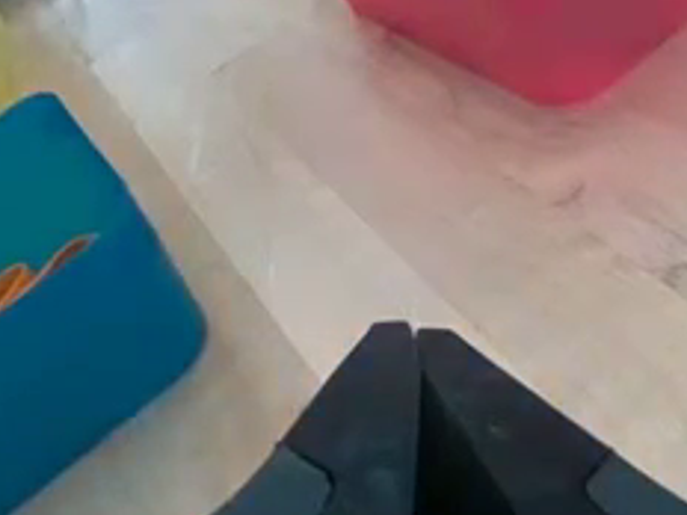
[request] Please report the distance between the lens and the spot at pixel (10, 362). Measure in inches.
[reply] 11.0
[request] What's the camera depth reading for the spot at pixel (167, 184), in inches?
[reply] 16.5
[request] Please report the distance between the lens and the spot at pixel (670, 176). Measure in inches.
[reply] 11.6
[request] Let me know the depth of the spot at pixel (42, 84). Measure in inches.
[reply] 21.7
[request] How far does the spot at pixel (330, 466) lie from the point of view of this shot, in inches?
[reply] 2.8
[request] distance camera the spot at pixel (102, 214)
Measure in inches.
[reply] 15.3
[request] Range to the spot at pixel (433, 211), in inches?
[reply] 13.1
